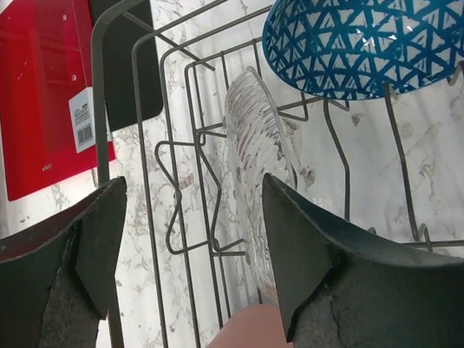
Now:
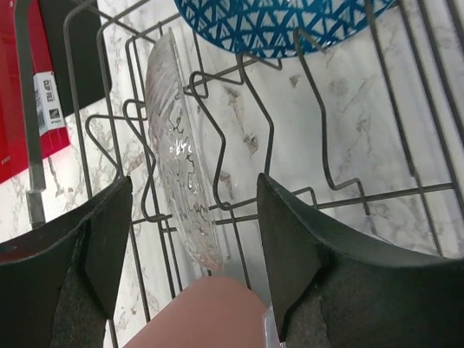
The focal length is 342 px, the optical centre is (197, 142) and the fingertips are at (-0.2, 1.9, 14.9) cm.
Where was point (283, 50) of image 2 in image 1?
[353, 93]
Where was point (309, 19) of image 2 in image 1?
[381, 65]
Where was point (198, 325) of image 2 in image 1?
out of view
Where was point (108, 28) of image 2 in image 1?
[172, 53]
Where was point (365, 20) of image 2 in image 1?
[443, 73]
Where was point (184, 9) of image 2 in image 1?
[269, 52]
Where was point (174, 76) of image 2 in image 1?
[263, 111]
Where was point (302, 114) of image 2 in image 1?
[363, 153]
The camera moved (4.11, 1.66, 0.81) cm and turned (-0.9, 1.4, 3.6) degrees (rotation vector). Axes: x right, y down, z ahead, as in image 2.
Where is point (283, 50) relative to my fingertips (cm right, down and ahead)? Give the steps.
Same point in image 1: (353, 93)
Lens distortion: small
Without the rotation = (353, 93) rotated by (0.9, -1.4, -3.6) degrees = (340, 79)
Parallax in x = 340 - 283 = 57 px
Pixels from centre = 340 - 197 = 143 px
Depth = (focal length * move right - pixels from centre * move ahead) / parallax = (342 * 4.11 - 143 * 0.81) / 57 = (1405.62 - 115.83) / 57 = 1289.79 / 57 = 22.6 cm
Right of the camera = (x - centre x) * depth / focal length = (283 - 197) * 22.6 / 342 = 5.7 cm
Down from the camera = (y - centre y) * depth / focal length = (50 - 142) * 22.6 / 342 = -6.1 cm
Offset = (right, down, depth) - fingertips = (5.7, -6.1, 22.6) - (-0.2, 1.9, 14.9) = (5.9, -8.0, 7.7) cm
Between the fingers? no
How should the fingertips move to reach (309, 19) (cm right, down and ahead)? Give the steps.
Same point in image 1: (381, 65)
Lens distortion: small
Without the rotation = (381, 65) rotated by (0.9, -1.4, -3.6) degrees = (366, 49)
Parallax in x = 366 - 309 = 57 px
Pixels from centre = 366 - 197 = 169 px
Depth = (focal length * move right - pixels from centre * move ahead) / parallax = (342 * 4.11 - 169 * 0.81) / 57 = (1405.62 - 136.89) / 57 = 1268.73 / 57 = 22.3 cm
Right of the camera = (x - centre x) * depth / focal length = (309 - 197) * 22.3 / 342 = 7.3 cm
Down from the camera = (y - centre y) * depth / focal length = (19 - 142) * 22.3 / 342 = -8.0 cm
Offset = (right, down, depth) - fingertips = (7.3, -8.0, 22.3) - (-0.2, 1.9, 14.9) = (7.5, -9.9, 7.4) cm
Between the fingers? no
